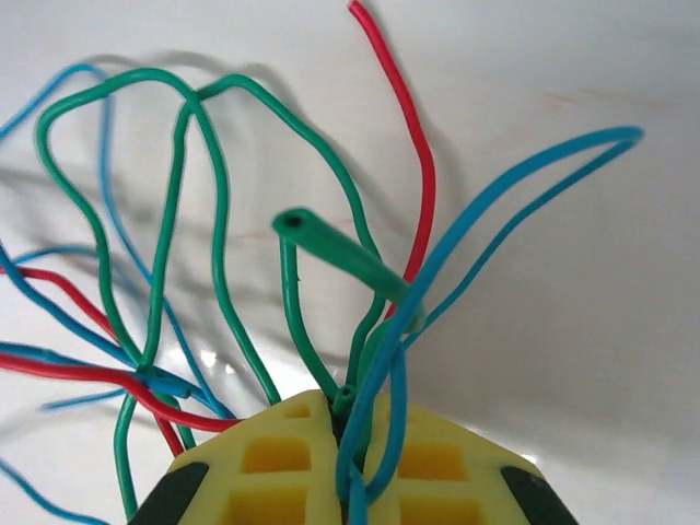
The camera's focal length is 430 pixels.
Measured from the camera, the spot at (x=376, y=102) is 10.4cm away.
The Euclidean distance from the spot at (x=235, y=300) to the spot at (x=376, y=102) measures 6.4cm.
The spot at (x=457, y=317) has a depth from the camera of 10.6cm.
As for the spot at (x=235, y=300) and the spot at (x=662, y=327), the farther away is the spot at (x=235, y=300).
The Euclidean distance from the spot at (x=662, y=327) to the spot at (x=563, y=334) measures 2.1cm.
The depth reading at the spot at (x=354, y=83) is 10.4cm.
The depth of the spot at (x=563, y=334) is 10.1cm.
